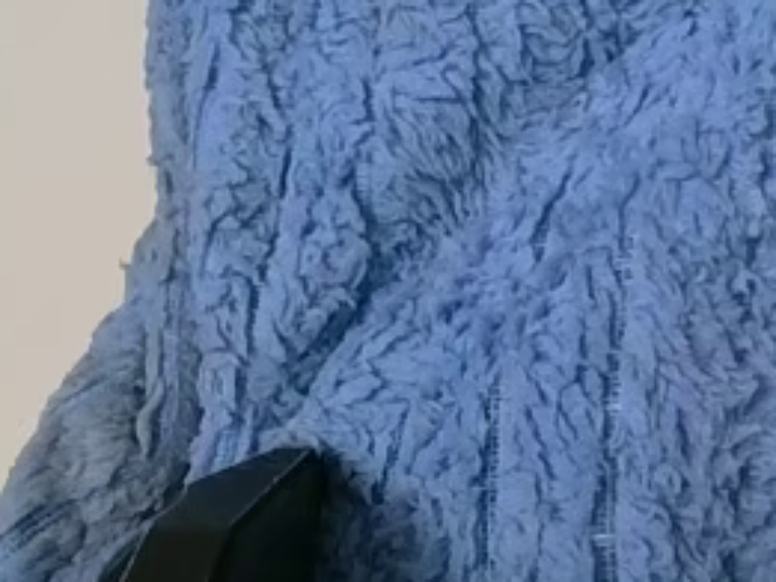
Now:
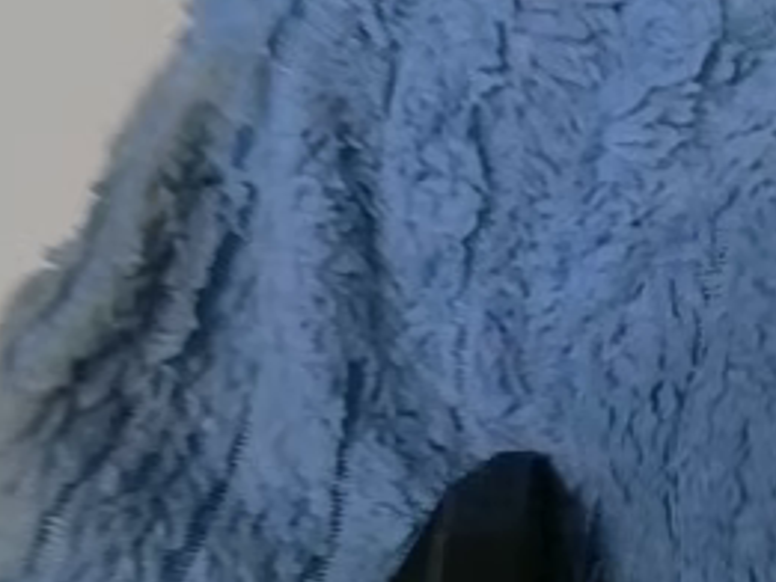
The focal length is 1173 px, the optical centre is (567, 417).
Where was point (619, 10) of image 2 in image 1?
moved
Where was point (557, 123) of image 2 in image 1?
moved
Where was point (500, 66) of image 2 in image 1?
moved
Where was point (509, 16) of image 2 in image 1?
moved
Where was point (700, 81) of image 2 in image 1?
moved
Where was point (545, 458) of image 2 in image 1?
moved
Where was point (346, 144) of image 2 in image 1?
moved
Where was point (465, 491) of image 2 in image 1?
on the gripper
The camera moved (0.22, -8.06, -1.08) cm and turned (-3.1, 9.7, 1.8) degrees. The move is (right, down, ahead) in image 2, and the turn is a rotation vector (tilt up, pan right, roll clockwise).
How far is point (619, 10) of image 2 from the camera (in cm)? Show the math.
Match in image 1: it moved, so can't triangulate
Estimated depth ≈ 13.1 cm
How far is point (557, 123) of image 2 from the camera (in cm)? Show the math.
Match in image 1: it moved, so can't triangulate
Estimated depth ≈ 13.0 cm
